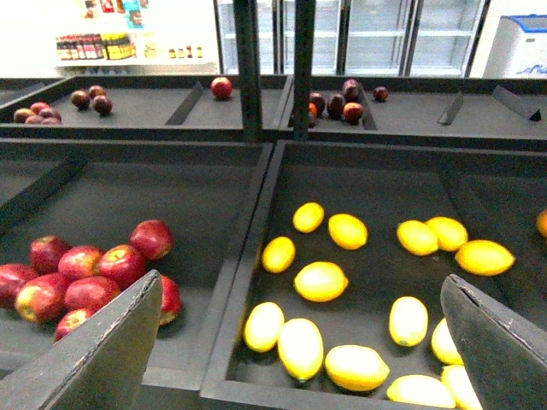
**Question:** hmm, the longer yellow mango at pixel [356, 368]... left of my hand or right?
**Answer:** Right

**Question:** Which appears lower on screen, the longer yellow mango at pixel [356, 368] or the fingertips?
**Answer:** The longer yellow mango at pixel [356, 368]

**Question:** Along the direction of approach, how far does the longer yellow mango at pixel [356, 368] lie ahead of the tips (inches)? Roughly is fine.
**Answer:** ~8 inches

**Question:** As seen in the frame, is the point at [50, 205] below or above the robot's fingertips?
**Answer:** Above

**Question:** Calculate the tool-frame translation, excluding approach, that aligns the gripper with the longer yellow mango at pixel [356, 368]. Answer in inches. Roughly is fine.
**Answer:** Right: 4 inches, then down: 13 inches

